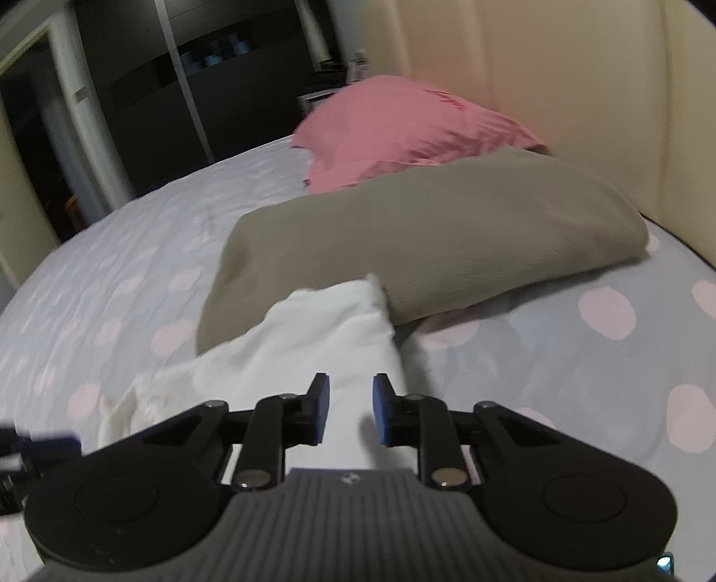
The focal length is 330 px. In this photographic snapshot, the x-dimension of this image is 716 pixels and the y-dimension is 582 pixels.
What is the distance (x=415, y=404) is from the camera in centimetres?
9.7

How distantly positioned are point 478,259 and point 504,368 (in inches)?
4.05

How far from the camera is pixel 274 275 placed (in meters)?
0.351

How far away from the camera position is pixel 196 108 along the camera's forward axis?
61.73 inches

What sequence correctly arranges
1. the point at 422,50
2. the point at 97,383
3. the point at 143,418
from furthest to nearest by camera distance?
the point at 422,50 → the point at 97,383 → the point at 143,418

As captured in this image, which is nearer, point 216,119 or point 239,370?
point 239,370

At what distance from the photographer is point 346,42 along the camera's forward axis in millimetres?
1514

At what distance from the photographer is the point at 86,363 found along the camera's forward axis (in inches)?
16.41

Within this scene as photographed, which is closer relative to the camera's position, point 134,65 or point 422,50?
point 422,50

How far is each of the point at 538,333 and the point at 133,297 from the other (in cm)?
65.9

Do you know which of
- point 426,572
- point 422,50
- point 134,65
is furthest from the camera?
point 134,65

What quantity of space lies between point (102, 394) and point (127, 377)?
5.5cm

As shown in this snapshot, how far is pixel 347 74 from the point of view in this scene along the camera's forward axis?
1423 mm

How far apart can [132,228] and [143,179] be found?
3.892 ft

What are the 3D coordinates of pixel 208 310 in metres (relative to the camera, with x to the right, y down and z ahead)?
(-0.161, 0.011, 0.337)

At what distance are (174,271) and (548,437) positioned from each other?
25.38 inches

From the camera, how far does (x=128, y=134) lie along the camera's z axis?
153.0 centimetres

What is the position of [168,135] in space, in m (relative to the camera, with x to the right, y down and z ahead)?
(-1.150, -1.005, 1.616)

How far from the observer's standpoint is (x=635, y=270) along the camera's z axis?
29.7 centimetres

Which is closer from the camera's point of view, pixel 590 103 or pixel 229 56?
pixel 590 103

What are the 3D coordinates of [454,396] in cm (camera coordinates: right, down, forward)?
(8.0, 7.8, 25.6)

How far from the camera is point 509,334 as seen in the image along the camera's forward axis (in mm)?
287

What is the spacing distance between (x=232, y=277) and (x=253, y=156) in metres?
0.939
